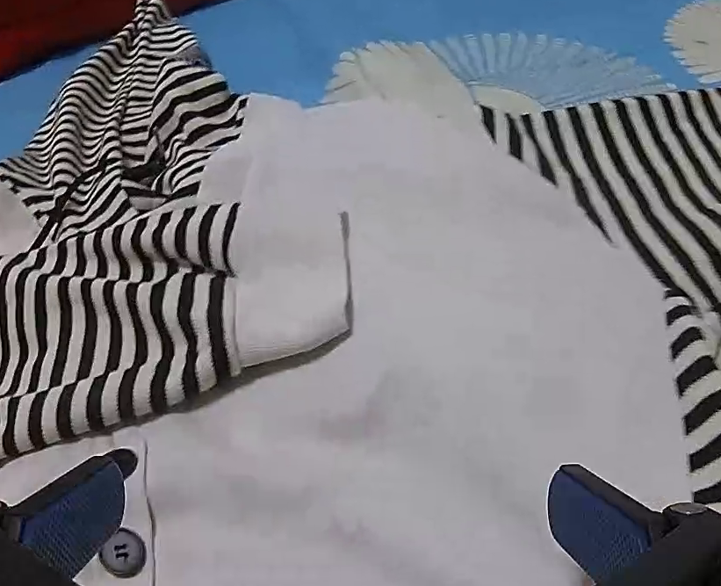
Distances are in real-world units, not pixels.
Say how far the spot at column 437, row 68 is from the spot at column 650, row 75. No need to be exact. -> 17 cm
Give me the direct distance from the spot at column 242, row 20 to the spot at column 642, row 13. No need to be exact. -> 42 cm
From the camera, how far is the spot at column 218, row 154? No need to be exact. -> 40 cm
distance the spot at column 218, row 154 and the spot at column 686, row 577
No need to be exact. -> 38 cm
